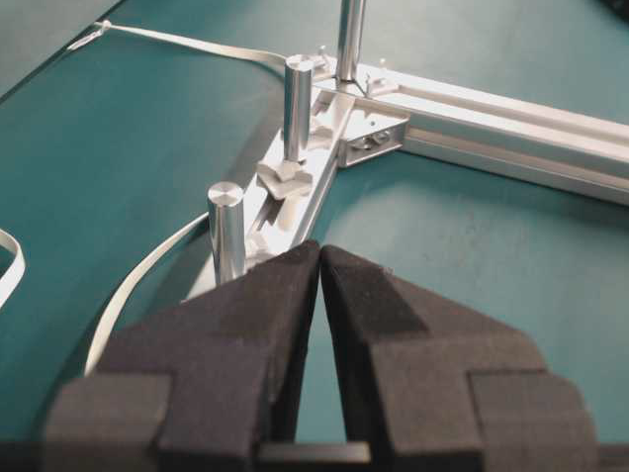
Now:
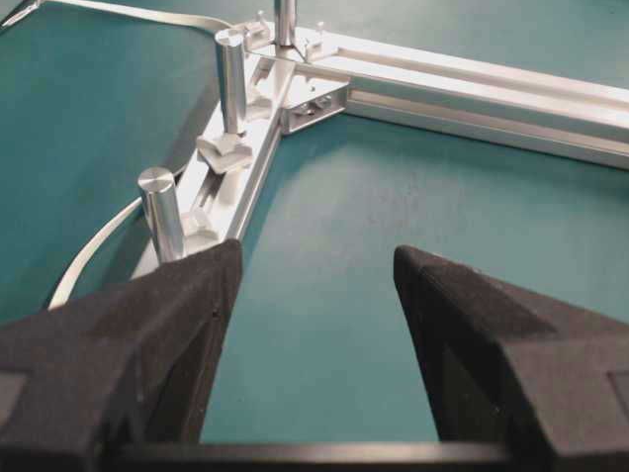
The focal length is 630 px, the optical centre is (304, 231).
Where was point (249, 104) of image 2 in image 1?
[311, 133]
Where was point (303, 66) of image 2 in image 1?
[363, 101]
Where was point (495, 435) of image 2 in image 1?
on the gripper
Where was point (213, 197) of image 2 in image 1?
[270, 222]
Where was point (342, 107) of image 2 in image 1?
[399, 144]
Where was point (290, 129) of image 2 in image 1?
[346, 162]
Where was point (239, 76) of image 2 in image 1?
[305, 102]
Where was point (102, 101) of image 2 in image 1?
[160, 126]
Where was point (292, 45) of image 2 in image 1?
[353, 80]
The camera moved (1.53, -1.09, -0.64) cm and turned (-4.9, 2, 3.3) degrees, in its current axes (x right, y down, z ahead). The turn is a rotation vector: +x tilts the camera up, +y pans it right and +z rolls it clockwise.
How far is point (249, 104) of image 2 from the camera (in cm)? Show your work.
Same point in image 1: (311, 133)
Lens distortion: small
Without the rotation = (311, 133) rotated by (4.9, -2, -3.3) degrees = (282, 77)
Parallax in x = 282 - 249 = 33 px
Pixels from centre = 282 - 304 = -22 px
Depth = (focal length * move right - pixels from centre * move ahead) / parallax = (630 * 1.53 - (-22) * (-0.64)) / 33 = (963.9 - 14.08) / 33 = 949.82 / 33 = 28.8 cm
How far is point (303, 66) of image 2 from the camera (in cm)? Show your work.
Same point in image 1: (363, 101)
Lens distortion: small
Without the rotation = (363, 101) rotated by (4.9, -2, -3.3) degrees = (333, 41)
Parallax in x = 333 - 303 = 30 px
Pixels from centre = 333 - 304 = 29 px
Depth = (focal length * move right - pixels from centre * move ahead) / parallax = (630 * 1.53 - 29 * (-0.64)) / 30 = (963.9 - (-18.56)) / 30 = 982.46 / 30 = 32.7 cm
